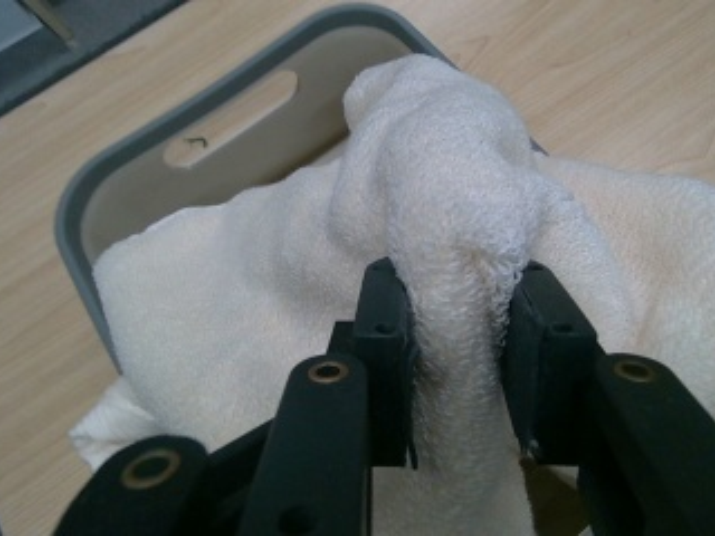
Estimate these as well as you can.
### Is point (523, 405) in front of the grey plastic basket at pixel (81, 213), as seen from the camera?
yes

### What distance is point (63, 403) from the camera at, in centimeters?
30.4 cm

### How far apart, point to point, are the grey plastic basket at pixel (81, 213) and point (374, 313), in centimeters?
21.2 cm

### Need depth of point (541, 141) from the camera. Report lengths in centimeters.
30.0 cm

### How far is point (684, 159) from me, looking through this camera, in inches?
11.0 in

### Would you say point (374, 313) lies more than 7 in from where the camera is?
no

